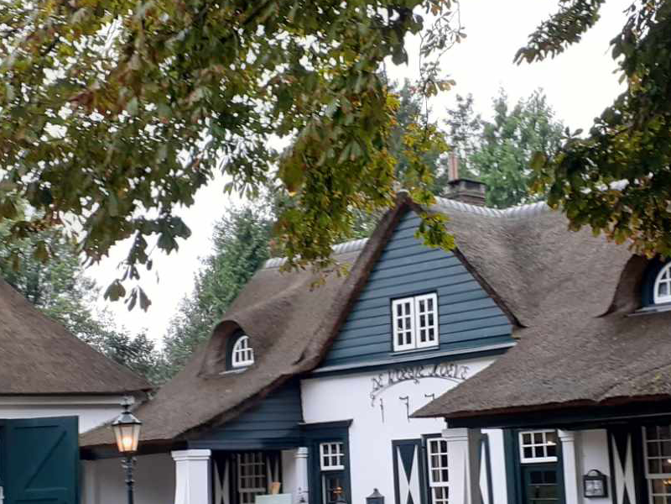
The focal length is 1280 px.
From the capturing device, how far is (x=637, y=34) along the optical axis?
1139 centimetres

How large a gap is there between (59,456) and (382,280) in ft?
25.2

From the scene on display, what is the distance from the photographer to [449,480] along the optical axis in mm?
20192

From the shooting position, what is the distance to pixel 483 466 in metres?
22.0

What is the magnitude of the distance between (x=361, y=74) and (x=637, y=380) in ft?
30.4

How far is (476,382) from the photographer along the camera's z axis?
19.4m

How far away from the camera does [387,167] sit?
11.7 metres

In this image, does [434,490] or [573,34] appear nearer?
[573,34]

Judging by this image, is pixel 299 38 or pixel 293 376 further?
pixel 293 376

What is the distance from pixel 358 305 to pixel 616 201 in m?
13.5

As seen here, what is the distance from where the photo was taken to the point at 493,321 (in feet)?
72.4

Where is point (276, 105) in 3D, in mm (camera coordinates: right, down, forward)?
(-396, -996, 8811)

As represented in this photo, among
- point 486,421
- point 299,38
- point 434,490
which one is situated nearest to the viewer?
point 299,38

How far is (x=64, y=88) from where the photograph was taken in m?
9.57

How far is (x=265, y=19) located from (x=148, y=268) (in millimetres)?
1961

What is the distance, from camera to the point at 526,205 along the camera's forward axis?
26.1m

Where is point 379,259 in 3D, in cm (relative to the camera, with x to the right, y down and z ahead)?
(87, 14, 2481)

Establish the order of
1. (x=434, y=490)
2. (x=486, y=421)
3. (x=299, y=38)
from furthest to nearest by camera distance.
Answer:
(x=434, y=490) > (x=486, y=421) > (x=299, y=38)

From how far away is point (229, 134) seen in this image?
1024 centimetres

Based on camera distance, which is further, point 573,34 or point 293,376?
point 293,376

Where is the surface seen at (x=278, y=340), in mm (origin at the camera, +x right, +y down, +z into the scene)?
(-1220, 1944, 27995)

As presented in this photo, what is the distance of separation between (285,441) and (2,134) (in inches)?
670

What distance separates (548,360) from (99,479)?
13084mm
